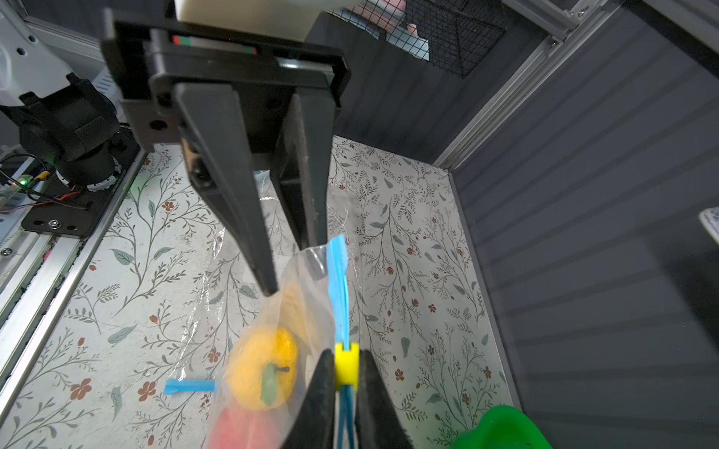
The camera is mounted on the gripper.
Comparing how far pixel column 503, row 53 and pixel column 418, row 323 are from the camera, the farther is pixel column 503, row 53.
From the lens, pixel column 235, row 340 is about 0.359 m away.
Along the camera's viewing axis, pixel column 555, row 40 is 0.518 m out.
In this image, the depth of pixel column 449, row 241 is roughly 0.615 m.
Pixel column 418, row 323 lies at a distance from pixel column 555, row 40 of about 0.606 m.
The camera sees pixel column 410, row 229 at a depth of 0.584 m.
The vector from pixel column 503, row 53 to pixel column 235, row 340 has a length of 0.739 m.
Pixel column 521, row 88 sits 0.594 m from the camera.
